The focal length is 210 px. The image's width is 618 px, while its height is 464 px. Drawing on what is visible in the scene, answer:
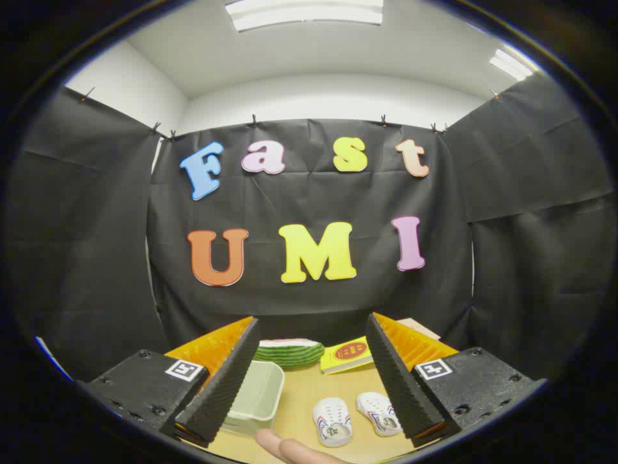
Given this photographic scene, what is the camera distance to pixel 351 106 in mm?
1091

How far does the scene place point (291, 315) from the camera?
0.883 meters

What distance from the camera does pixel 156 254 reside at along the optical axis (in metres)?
0.850

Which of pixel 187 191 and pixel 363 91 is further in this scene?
pixel 363 91

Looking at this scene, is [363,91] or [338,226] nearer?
[338,226]

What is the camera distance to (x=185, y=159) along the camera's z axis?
96.4 centimetres

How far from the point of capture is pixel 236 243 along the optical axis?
92.2 cm

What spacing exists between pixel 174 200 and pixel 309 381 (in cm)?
113.2

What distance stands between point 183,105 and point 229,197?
1.195 meters

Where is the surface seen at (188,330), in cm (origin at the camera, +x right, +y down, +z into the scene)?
(-64.5, 59.7, 83.6)

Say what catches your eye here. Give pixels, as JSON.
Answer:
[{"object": "blocky black mount", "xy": [143, 386]}, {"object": "small white square marker", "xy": [184, 369]}]

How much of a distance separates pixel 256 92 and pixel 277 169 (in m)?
0.861

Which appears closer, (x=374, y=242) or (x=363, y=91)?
(x=374, y=242)

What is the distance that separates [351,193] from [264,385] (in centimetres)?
94.8

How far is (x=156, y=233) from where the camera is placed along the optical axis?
0.863 meters

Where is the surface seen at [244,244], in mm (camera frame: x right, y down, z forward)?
(-298, 66, 922)

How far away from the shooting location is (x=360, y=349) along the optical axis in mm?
655

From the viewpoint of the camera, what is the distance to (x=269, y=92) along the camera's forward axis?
44.35 inches
